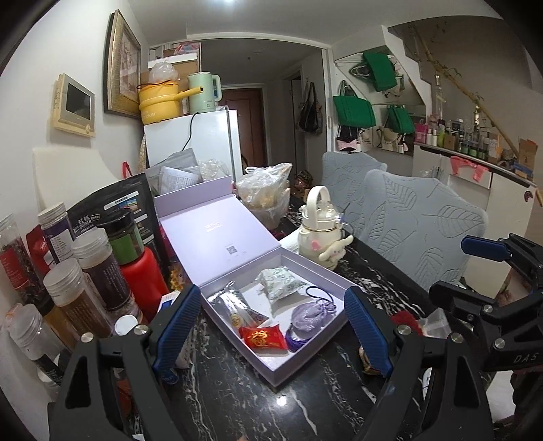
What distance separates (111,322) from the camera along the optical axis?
0.648ft

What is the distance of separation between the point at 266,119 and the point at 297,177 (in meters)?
1.701

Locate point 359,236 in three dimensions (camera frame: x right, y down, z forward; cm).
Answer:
(30.9, 2.5, 67.9)

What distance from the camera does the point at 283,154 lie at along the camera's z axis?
3.491m

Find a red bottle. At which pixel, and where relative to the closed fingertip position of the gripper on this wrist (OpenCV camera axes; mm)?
(143, 276), offset (-212, 45, 164)

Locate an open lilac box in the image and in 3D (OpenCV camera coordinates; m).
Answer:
(289, 365), at (0.026, 0.189, 0.244)

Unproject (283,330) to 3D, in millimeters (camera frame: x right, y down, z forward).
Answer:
(24, 180, 340)

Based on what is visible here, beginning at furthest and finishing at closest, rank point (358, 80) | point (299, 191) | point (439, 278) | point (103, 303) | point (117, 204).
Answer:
point (299, 191), point (358, 80), point (439, 278), point (117, 204), point (103, 303)

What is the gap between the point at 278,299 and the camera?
0.380 m

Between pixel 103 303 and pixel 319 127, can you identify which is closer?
pixel 103 303

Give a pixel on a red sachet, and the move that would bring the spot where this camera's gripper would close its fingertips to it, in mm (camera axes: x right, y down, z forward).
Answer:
[263,337], offset (-11, 136, 168)

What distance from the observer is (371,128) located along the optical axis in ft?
6.575

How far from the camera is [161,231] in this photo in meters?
0.448

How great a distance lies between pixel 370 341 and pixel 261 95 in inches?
168.64

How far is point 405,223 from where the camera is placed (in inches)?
20.91

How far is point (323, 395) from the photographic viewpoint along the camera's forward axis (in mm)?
223

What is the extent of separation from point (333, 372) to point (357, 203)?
30.43 inches

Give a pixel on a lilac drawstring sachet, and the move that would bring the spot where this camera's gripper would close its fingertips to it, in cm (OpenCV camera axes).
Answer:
(311, 314), offset (6.9, 10.9, 19.8)

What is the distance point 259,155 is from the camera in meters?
3.972

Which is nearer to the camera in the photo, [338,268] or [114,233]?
[114,233]

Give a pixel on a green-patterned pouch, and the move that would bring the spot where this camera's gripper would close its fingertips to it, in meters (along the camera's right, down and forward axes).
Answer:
(282,283), offset (0.023, 0.069, 0.257)

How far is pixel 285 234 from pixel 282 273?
24.5cm

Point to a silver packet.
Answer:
[231, 300]
